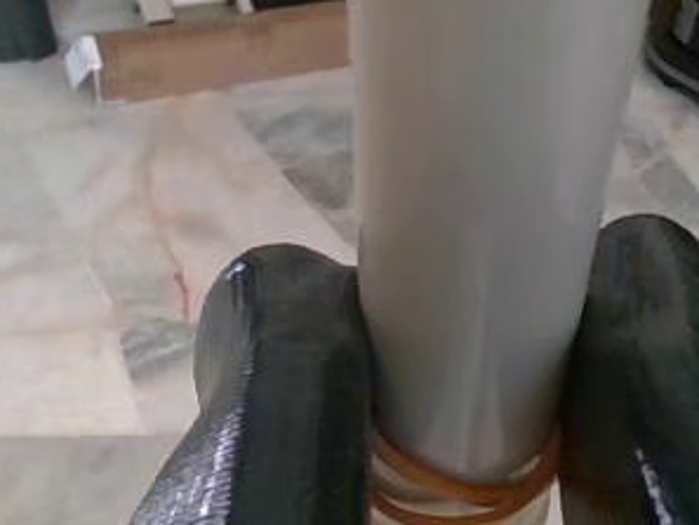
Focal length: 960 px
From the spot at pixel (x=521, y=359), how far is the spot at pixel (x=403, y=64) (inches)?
1.2 in.
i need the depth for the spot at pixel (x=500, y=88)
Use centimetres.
6.4 cm.
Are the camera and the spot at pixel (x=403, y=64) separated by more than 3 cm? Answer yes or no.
Yes.
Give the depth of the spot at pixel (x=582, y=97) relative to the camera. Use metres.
0.066 m.
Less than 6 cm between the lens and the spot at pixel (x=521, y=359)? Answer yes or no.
No.
